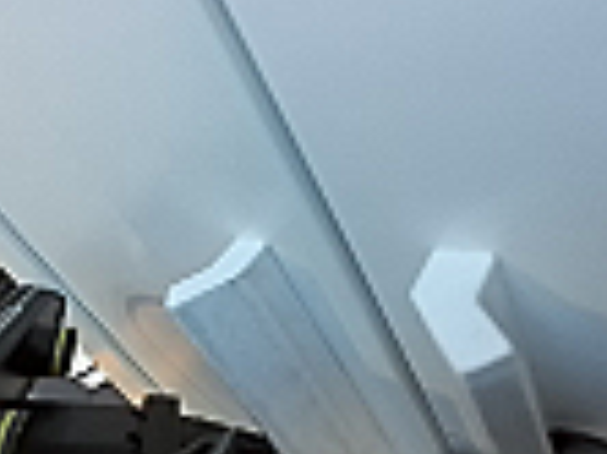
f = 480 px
The small handles at 259,325 — depth, in millimeters? Answer in a sentence.
Answer:
The depth is 144 mm.
Which one is closer up, the spot at pixel 560,325 or the spot at pixel 101,325? Answer in a sentence.
Answer:
That would be the spot at pixel 560,325.
Looking at this photo, what's the depth of the spot at pixel 538,128, in millimeters? Tell me briefly.
Answer:
Somewhere near 76 mm.
The spot at pixel 30,259 is how far from the camera, in millimeters? Tell me briefly.
Answer:
Maybe 346 mm.
